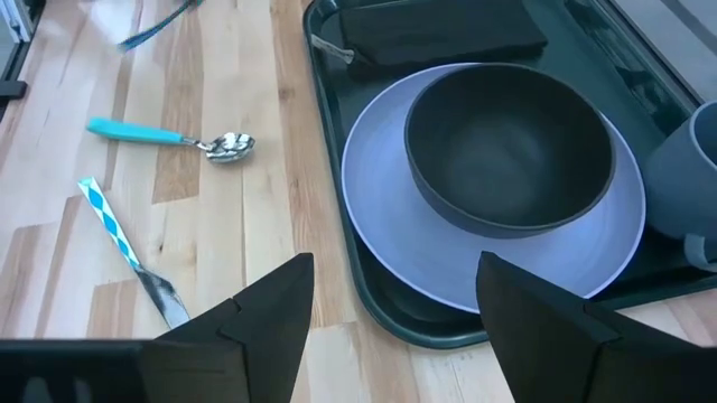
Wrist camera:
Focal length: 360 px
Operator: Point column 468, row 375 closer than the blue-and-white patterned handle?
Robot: Yes
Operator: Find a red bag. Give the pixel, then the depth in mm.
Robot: No red bag in view, so I can't say.
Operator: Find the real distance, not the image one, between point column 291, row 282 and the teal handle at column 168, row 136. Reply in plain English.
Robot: The straight-line distance between point column 291, row 282 and the teal handle at column 168, row 136 is 355 millimeters.
